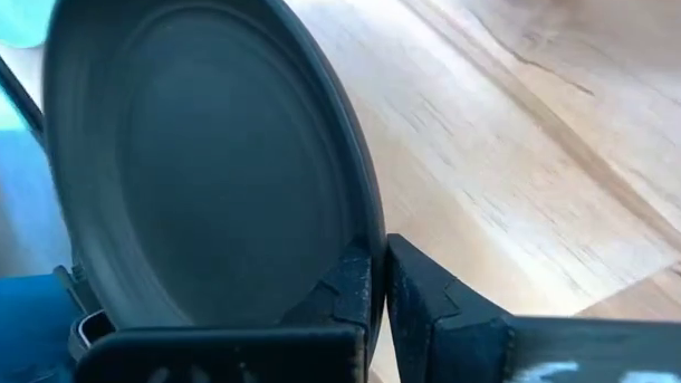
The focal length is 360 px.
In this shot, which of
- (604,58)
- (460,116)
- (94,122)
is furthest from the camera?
(94,122)

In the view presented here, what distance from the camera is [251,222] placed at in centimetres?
14.2

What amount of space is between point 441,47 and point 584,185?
0.226ft

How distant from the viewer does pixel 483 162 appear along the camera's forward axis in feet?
0.439

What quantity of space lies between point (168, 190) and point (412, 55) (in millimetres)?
119

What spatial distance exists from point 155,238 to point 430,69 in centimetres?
14.4

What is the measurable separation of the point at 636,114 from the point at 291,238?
0.119 m

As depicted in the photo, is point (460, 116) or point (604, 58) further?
point (460, 116)

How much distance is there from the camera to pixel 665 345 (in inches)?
1.36

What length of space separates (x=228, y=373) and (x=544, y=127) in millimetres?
125

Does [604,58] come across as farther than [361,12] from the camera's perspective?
No

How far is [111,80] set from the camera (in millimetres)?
159

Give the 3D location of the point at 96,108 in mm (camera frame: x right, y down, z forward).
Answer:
(-113, -38, 166)

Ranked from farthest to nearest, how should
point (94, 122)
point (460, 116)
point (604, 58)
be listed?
point (94, 122) > point (460, 116) > point (604, 58)

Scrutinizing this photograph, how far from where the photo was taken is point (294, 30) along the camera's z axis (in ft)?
0.357

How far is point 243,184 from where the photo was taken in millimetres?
140

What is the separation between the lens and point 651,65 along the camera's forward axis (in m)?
0.106

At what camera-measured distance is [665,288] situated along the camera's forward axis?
0.117 meters

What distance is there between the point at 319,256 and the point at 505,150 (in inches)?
3.02

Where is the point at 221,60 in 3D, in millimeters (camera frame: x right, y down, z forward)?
(-43, -48, 131)

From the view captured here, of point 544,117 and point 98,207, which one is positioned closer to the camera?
point 544,117

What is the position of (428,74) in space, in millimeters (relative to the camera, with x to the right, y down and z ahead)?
(33, -44, 136)

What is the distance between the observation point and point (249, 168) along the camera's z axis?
0.137 metres
